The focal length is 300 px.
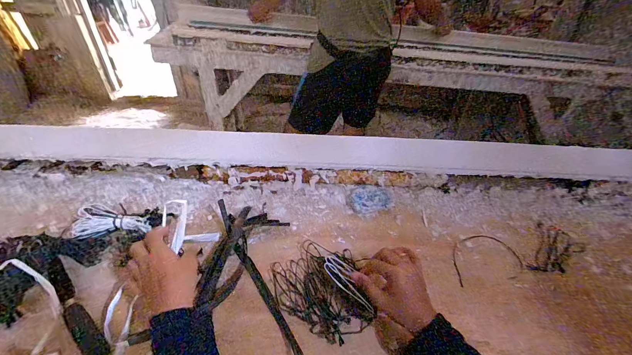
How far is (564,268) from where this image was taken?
0.570 metres

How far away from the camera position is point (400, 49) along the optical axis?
150.4 centimetres

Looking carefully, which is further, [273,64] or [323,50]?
[273,64]

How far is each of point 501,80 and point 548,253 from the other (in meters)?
1.137

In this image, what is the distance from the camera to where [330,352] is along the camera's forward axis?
0.416 meters

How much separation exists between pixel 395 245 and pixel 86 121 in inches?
95.58

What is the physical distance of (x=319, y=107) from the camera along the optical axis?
1.383 meters

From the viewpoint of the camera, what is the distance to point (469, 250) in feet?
1.887

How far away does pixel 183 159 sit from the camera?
625mm

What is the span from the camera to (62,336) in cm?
39.4

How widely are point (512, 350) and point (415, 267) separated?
0.619ft

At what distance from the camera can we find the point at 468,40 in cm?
169.1

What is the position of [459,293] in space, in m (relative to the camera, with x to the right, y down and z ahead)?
(0.241, 0.195, 0.501)

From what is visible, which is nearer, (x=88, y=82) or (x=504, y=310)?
(x=504, y=310)

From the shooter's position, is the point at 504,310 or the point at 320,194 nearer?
the point at 504,310

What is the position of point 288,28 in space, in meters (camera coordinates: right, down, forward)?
(-0.121, -0.644, 1.291)

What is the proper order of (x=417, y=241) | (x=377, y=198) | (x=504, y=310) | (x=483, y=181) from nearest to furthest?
(x=504, y=310), (x=417, y=241), (x=377, y=198), (x=483, y=181)

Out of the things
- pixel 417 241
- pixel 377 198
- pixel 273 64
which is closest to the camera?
pixel 417 241

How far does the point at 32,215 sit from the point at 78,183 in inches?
3.88

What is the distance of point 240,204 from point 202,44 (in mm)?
1007

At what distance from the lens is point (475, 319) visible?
0.472m

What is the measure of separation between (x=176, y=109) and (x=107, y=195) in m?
1.929

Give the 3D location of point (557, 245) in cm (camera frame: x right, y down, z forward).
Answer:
(48.7, 13.6, 60.3)
